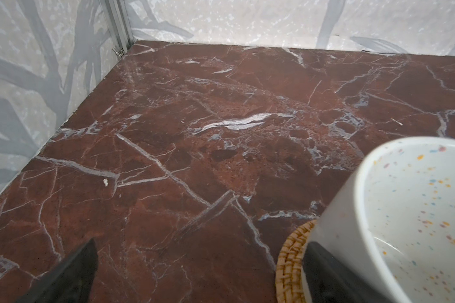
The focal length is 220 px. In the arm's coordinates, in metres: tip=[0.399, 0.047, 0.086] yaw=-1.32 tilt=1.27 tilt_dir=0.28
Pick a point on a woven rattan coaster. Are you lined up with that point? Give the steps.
Woven rattan coaster: at (284, 290)
Spot straight below the gripper: (205, 298)
Offset right in the picture ≈ 0.053 m
Offset up in the picture ≈ 0.002 m
Picture right, in the arm's axes = (cos(yaw), sin(yaw)) = (cos(-1.32), sin(-1.32)) = (0.248, -0.969)
Picture up, in the arm's axes = (-sin(yaw), cos(yaw)) = (0.969, 0.248)
Move = offset right * picture right + offset up * picture up = 0.053 * (0.248, -0.969) + 0.002 * (0.969, 0.248) = (0.015, -0.051) m
Target = tip + move = (0.399, 0.047) + (0.015, -0.051) = (0.414, -0.004) m
Length of the move = sqrt(0.015^2 + (-0.051)^2) = 0.053 m
Lined up (within 0.02 m)? 0.053 >= 0.02, so no
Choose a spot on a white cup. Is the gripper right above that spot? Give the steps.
White cup: at (412, 224)
Spot straight below the gripper: (205, 298)
Offset right in the picture ≈ 0.129 m
Offset up in the picture ≈ 0.024 m
Picture right, in the arm's axes = (cos(yaw), sin(yaw)) = (cos(-1.32), sin(-1.32)) = (0.248, -0.969)
Picture up, in the arm's axes = (-sin(yaw), cos(yaw)) = (0.969, 0.248)
Move = offset right * picture right + offset up * picture up = 0.129 * (0.248, -0.969) + 0.024 * (0.969, 0.248) = (0.055, -0.119) m
Target = tip + move = (0.399, 0.047) + (0.055, -0.119) = (0.454, -0.072) m
Length of the move = sqrt(0.055^2 + (-0.119)^2) = 0.131 m
Lined up (within 0.02 m)? 0.131 >= 0.02, so no
